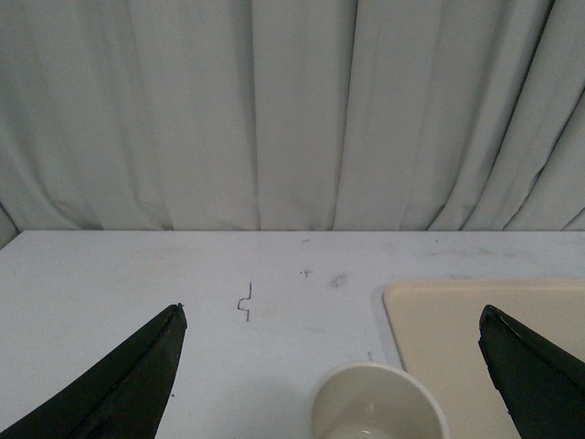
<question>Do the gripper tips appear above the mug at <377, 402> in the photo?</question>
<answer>Yes.</answer>
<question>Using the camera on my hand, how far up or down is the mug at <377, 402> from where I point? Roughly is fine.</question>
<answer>8 inches down.</answer>
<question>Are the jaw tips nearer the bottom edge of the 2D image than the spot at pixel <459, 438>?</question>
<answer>No.</answer>
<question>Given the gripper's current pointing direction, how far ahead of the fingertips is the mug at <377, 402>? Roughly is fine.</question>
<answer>Around 4 inches.</answer>
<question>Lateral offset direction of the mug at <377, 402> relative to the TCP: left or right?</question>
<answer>Right.</answer>
